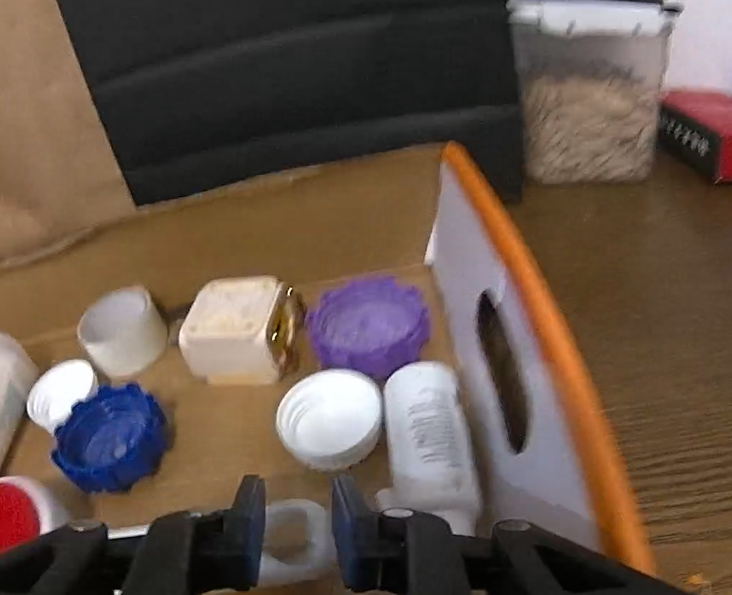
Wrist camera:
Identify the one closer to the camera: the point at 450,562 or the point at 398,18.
point at 450,562
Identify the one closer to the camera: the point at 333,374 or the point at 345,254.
point at 333,374
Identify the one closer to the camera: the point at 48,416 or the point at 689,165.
point at 48,416
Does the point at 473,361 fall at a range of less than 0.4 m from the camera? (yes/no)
yes
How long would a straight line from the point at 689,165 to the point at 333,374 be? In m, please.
0.308
